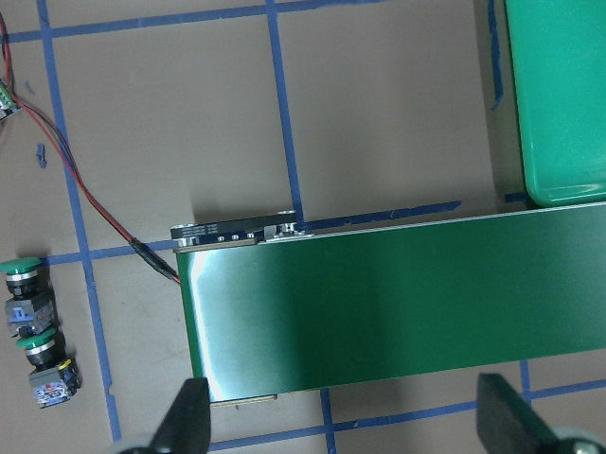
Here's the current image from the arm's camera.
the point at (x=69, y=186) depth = 0.48 m
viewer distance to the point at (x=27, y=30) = 0.46 m
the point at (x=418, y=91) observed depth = 0.49 m
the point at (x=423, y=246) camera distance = 0.43 m
